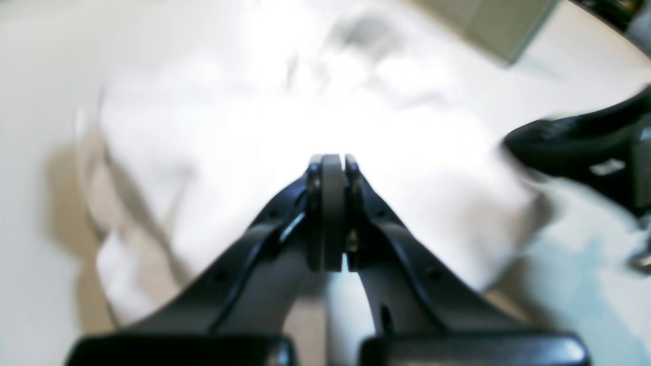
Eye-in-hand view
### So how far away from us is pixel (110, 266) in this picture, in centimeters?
approx. 14.3 cm

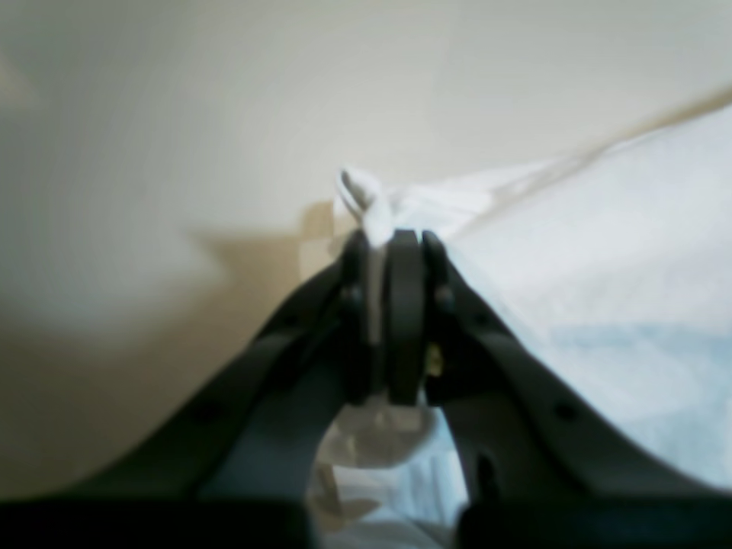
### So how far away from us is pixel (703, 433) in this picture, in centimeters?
approx. 13.8 cm

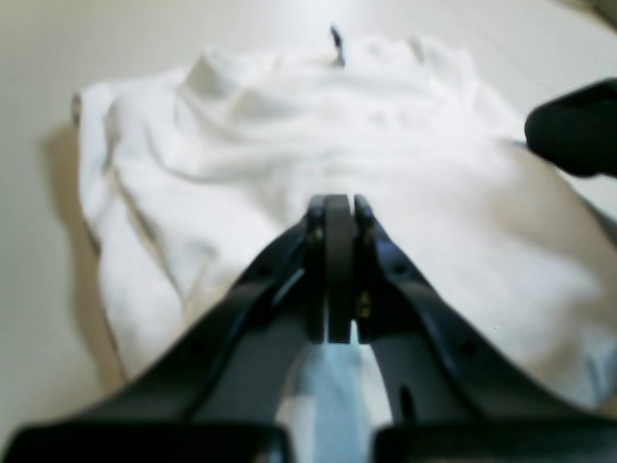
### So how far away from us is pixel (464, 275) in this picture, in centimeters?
approx. 16.6 cm

